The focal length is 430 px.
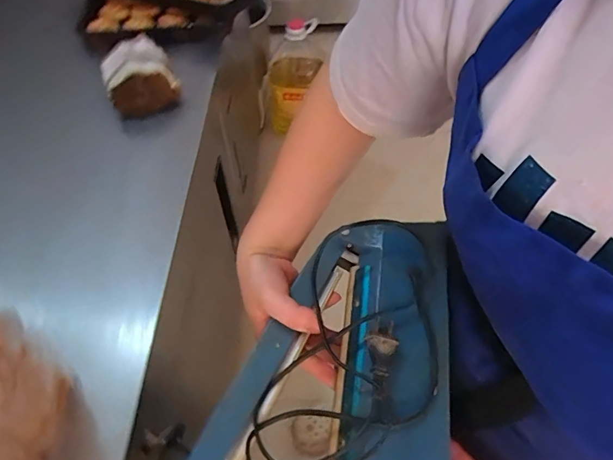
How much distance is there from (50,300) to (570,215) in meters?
1.973

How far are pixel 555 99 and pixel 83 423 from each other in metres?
0.560

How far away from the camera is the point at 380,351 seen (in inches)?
13.55

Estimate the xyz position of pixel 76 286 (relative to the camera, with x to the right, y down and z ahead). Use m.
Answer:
(-0.988, 0.244, 1.786)

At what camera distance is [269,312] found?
0.387 m

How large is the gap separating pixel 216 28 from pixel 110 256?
1.075 metres

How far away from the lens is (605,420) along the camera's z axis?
0.198m

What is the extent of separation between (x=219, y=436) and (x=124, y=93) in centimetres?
72.1

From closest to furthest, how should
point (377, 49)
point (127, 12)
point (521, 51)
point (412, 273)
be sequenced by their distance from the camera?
point (521, 51)
point (377, 49)
point (412, 273)
point (127, 12)

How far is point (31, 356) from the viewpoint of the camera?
413 millimetres

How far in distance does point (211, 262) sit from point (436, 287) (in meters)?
0.807

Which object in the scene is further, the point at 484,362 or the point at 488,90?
the point at 484,362

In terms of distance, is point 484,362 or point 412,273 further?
point 412,273

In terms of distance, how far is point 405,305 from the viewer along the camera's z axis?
0.376 meters

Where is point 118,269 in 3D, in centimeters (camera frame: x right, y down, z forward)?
(-80.1, 16.7, 177.3)

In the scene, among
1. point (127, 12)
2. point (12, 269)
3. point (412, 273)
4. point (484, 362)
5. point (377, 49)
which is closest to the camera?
point (377, 49)

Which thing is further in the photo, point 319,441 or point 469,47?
point 319,441

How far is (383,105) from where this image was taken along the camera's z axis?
0.343 metres

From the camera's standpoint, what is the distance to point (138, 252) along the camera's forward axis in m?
1.783

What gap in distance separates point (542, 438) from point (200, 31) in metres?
1.065

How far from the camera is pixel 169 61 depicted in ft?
2.987

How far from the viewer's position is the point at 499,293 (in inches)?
9.37

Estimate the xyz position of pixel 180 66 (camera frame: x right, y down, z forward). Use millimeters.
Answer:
(-275, -353, 917)
